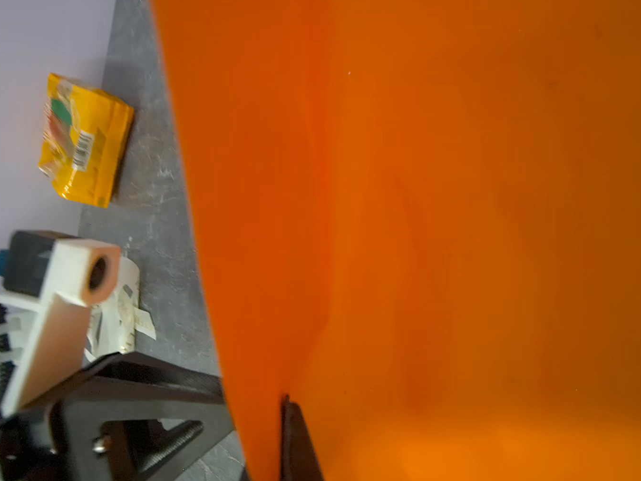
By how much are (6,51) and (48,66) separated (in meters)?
0.049

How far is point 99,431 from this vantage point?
0.459 ft

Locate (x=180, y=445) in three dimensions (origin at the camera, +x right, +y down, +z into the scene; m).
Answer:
(-0.073, 0.099, 0.158)

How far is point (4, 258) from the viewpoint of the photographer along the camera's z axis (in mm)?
153

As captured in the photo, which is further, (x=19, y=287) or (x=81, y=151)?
(x=81, y=151)

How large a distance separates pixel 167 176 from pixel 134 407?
277mm

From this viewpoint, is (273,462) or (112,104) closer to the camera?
(273,462)

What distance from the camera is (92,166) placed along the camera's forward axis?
1.239 ft

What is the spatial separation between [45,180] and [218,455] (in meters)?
0.481

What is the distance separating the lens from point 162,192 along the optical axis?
363 mm

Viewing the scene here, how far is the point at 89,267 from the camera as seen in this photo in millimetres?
155

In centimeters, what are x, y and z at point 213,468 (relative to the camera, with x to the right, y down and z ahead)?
(-10.2, 20.1, 29.2)

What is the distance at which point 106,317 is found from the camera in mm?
381

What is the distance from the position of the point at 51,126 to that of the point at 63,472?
1.470 ft

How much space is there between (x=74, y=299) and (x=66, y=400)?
0.046 meters

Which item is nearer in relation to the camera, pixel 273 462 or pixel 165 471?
pixel 273 462

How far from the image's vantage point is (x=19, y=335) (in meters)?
0.152

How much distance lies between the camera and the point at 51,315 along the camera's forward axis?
0.149 m

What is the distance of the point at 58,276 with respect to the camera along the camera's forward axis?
149mm

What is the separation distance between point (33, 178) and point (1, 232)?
0.091 metres

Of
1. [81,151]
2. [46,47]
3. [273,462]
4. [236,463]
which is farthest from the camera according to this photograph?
[46,47]

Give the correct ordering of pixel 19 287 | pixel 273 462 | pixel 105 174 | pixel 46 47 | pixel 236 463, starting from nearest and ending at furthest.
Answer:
1. pixel 273 462
2. pixel 19 287
3. pixel 236 463
4. pixel 105 174
5. pixel 46 47

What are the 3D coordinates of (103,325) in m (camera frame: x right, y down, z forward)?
(-0.284, 0.104, 0.385)
